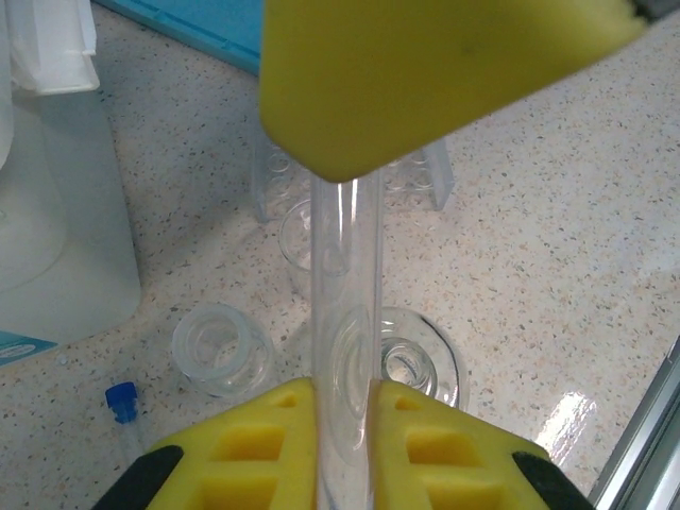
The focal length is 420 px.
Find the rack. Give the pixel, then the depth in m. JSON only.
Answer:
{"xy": [420, 181], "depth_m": 0.307}

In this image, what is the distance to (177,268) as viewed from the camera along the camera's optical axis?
0.279 metres

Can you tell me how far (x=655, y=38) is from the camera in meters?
0.376

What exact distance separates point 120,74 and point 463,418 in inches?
15.37

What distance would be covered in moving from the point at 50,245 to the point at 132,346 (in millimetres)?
115

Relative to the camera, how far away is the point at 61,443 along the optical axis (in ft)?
0.769

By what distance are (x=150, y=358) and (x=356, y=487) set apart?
208mm

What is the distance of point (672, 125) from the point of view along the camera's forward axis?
33.4 centimetres

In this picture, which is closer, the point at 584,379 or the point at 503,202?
the point at 584,379

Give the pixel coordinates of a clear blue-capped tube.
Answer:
(345, 265)

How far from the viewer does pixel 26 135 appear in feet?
0.499

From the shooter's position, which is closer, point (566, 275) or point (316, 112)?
point (316, 112)

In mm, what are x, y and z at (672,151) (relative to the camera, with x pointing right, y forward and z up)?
(262, 323, 81)

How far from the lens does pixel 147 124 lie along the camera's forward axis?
327mm

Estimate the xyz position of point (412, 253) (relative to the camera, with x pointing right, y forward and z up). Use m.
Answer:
(0.050, 0.286, 0.001)

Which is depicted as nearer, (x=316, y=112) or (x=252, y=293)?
(x=316, y=112)

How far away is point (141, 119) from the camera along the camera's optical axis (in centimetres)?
32.9

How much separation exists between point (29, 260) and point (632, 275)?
1.124ft

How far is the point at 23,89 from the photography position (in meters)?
0.150
